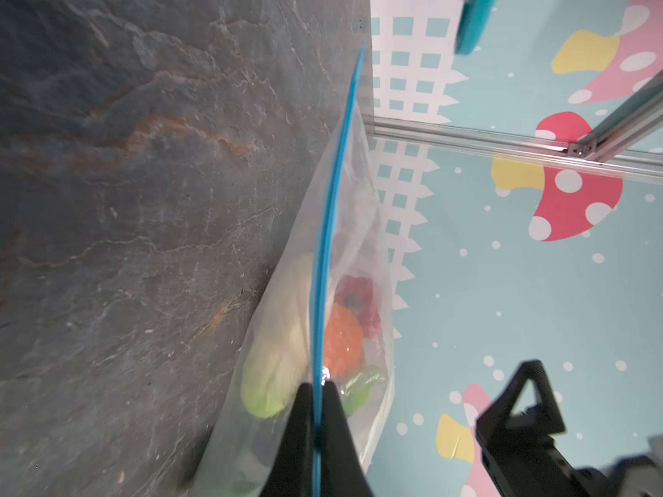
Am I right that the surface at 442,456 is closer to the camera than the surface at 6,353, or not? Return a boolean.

false

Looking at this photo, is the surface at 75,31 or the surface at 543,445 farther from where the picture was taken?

surface at 543,445

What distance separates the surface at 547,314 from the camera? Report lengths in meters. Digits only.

0.566

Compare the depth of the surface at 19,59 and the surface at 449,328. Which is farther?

surface at 449,328

